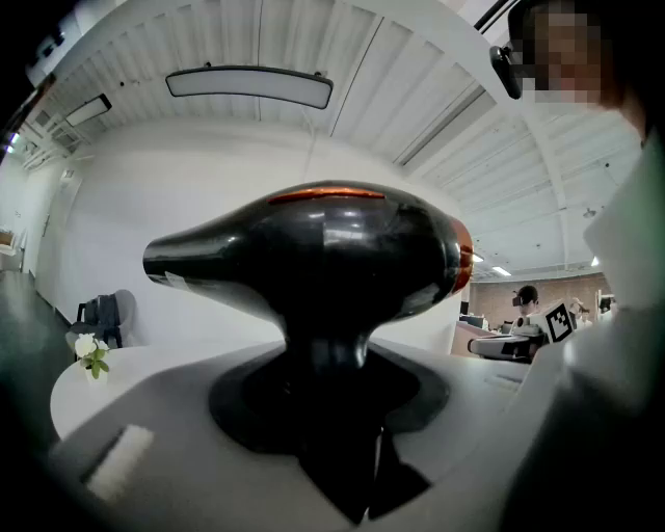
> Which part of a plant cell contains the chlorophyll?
The chloroplasts.
> So how much further back is the surface at (399, 127) than the hair dryer @ (311, 260), then in m? Leave out the unit.
1.00
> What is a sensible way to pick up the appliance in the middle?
By its handle, with dry hands.
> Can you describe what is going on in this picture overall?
A glossy black hair dryer with orange accents fills the middle of a wide-angle view, above a pale table in a white-walled room. A person is close by on the right with their face blurred, and someone else is in the background near a black-and-white square marker. A small white flower with green leaves and some dark bags or a chair are on the left.
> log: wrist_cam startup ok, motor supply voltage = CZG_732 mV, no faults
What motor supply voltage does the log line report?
The log reports a motor supply voltage of CZG_732 mV.
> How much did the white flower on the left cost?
The photo doesn't show what the flower cost, so I can't tell.
